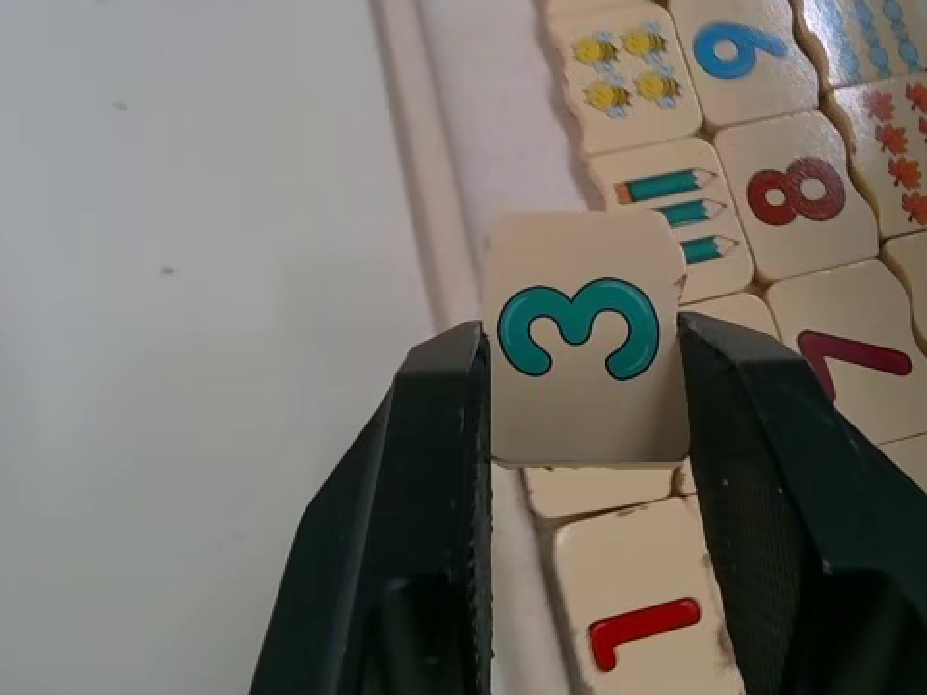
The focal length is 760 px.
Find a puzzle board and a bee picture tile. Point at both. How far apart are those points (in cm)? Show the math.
Puzzle board: pixel (488, 133), depth ≈ 16.8 cm
Bee picture tile: pixel (631, 95), depth ≈ 16.8 cm
Difference across the image ≈ 3.3 cm
Depth difference = 16.8 − 16.8 = 0.0 cm
Total distance = √(difference across the image² + depth difference²) = √(3.3² + 0.0²) = 3.3 cm
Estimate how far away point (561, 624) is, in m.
0.137
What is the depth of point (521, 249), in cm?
10.1
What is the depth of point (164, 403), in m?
0.151
